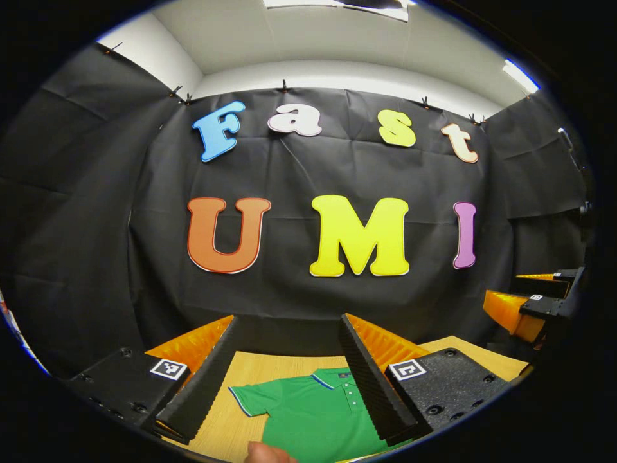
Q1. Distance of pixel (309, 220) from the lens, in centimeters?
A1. about 66.2 centimeters

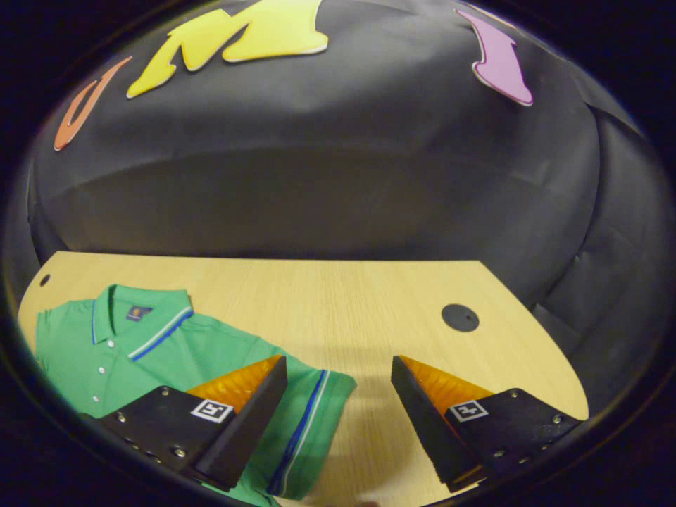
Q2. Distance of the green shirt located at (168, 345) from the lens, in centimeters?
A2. about 17.1 centimeters

